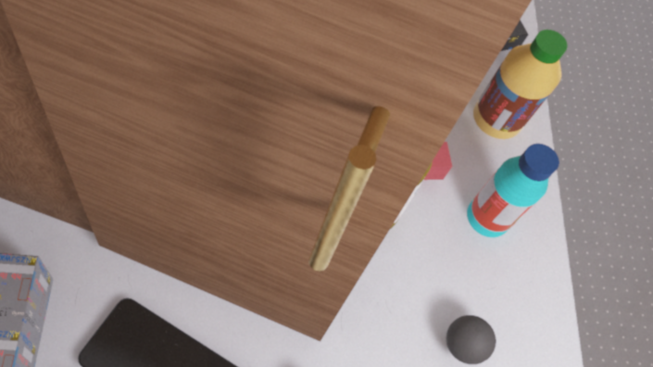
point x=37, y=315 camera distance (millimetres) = 530
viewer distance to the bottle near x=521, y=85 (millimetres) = 639
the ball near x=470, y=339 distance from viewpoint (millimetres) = 564
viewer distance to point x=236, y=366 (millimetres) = 555
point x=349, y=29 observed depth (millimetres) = 242
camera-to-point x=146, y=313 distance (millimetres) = 562
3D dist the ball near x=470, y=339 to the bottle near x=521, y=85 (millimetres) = 246
